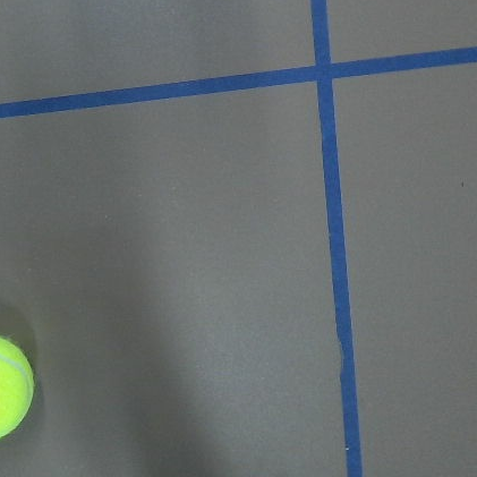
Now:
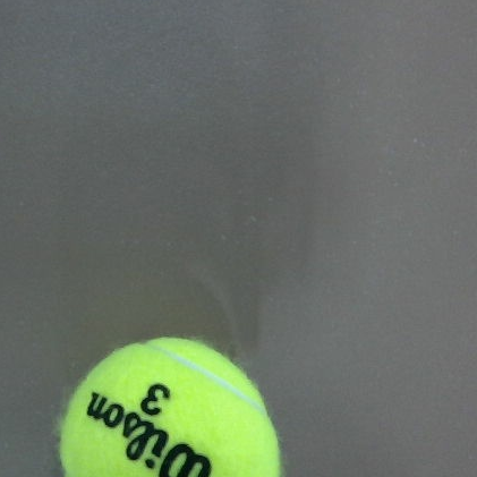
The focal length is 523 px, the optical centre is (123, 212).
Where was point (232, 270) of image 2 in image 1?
[27, 296]
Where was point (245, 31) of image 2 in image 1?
[7, 175]
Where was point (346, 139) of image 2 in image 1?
[71, 219]
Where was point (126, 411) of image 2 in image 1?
out of view
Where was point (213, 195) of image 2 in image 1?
[9, 259]
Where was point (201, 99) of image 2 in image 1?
out of view
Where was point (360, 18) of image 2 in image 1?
[64, 157]
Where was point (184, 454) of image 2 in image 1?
out of view
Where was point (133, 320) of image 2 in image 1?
out of view
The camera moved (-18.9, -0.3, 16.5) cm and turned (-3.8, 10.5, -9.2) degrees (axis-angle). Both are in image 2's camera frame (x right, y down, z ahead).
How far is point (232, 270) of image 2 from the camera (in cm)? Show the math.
Same point in image 1: (27, 296)
Lens distortion: small
Corrected for the turn = (27, 296) rotated by (3.8, -10.5, 9.2) degrees = (-85, 239)
Shift in x = -85 - 232 = -317 px
Pixels from centre = -85 - 123 = -208 px
Depth = (focal length * move right - pixels from centre * move ahead) / shift = (523 * (-18.9) - (-208) * 16.5) / (-317) = (-9884.7 - (-3432)) / (-317) = -6452.7 / (-317) = 20.4 cm
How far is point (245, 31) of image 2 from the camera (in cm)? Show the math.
Same point in image 1: (7, 175)
Lens distortion: small
Corrected for the turn = (7, 175) rotated by (3.8, -10.5, 9.2) degrees = (-89, 109)
Shift in x = -89 - 245 = -334 px
Pixels from centre = -89 - 123 = -212 px
Depth = (focal length * move right - pixels from centre * move ahead) / shift = (523 * (-18.9) - (-212) * 16.5) / (-334) = (-9884.7 - (-3498)) / (-334) = -6386.7 / (-334) = 19.1 cm
